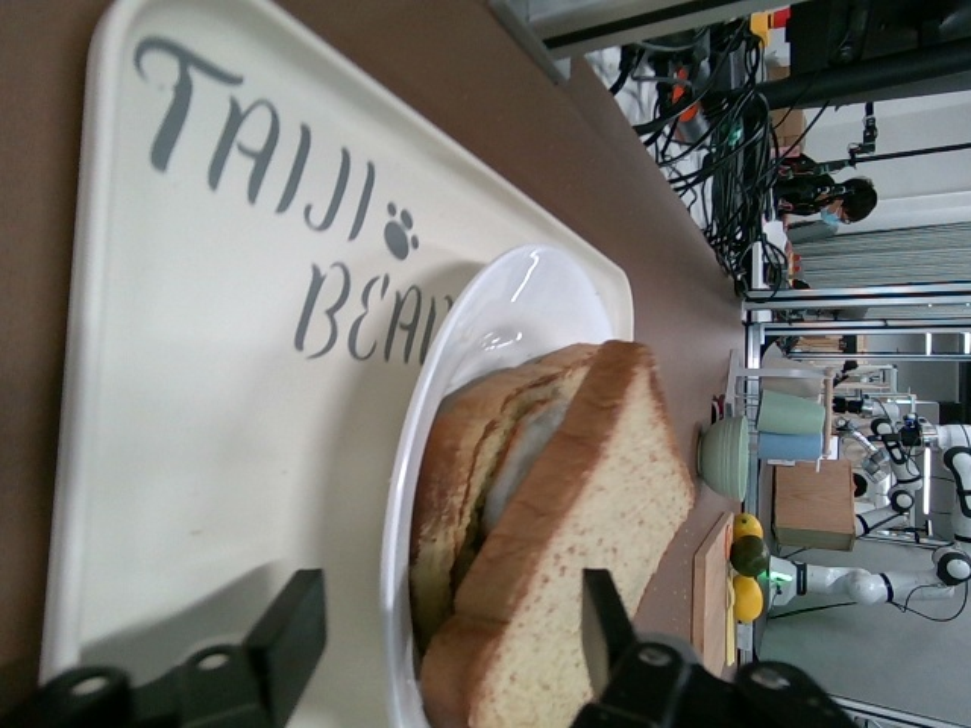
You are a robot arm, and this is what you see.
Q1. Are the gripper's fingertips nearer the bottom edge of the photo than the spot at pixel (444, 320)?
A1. Yep.

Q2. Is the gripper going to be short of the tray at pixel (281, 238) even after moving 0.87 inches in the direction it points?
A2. Nope.

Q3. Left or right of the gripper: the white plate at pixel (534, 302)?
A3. Right.

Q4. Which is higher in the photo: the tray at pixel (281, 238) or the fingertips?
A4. The tray at pixel (281, 238).

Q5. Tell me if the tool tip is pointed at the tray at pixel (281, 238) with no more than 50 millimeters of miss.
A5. Nope.

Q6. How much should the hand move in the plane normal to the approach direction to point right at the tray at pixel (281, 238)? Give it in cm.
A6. Left 4.8 centimeters; up 9.9 centimeters.

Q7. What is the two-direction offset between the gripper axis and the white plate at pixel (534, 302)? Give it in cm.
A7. Right 3.0 centimeters; up 8.4 centimeters.

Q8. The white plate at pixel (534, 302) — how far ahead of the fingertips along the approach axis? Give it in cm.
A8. Approximately 10.3 centimeters.

